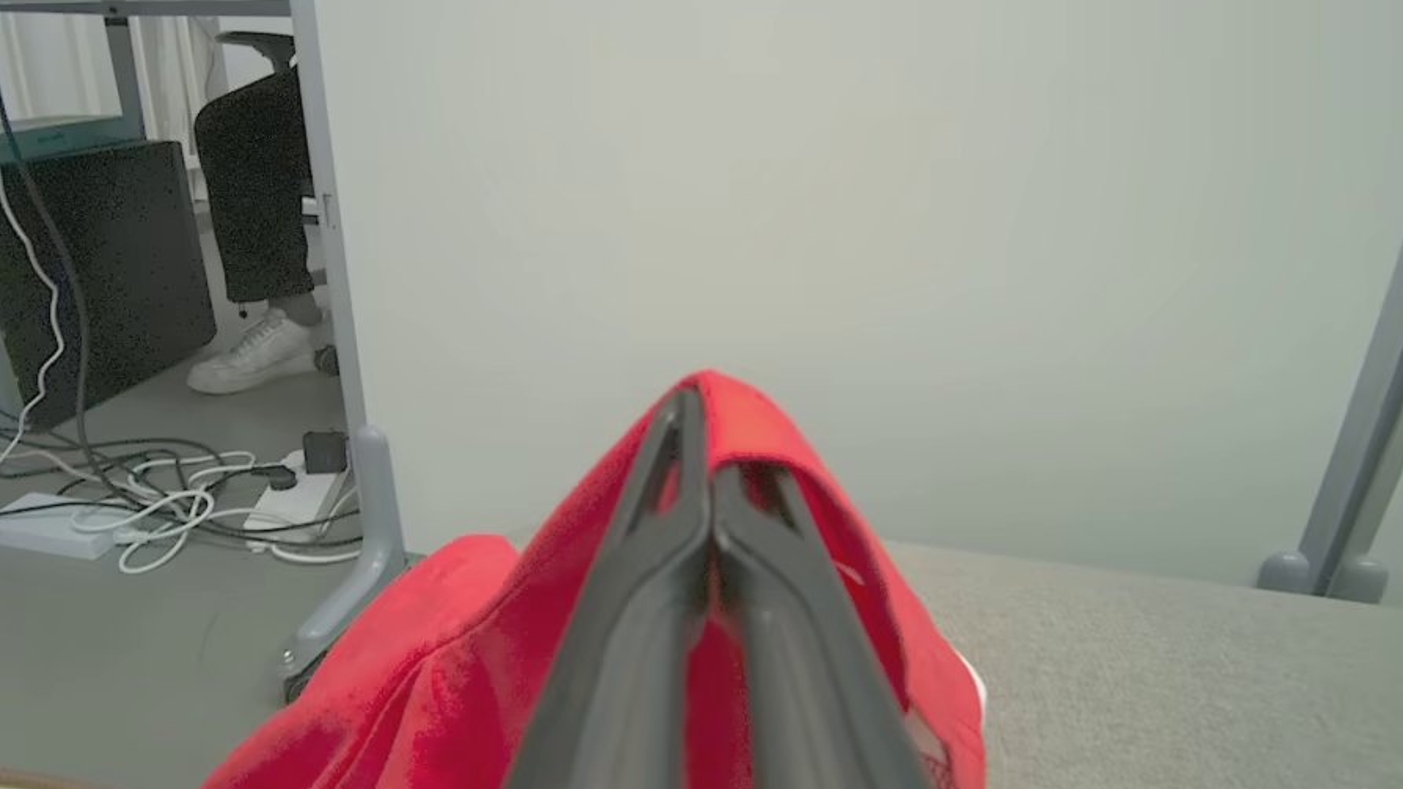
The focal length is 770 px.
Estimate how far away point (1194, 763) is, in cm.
31.7
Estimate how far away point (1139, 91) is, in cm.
61.4
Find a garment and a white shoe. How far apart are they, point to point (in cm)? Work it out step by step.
Garment: at (250, 135), depth ≈ 149.5 cm
White shoe: at (271, 351), depth ≈ 165.6 cm
Difference in the image plane ≈ 42.7 cm
Depth difference = 165.6 − 149.5 = 16.1 cm
Straight-line distance = √(difference in the image plane² + depth difference²) = √(42.7² + 16.1²) = 45.6 cm
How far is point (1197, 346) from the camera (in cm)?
66.8
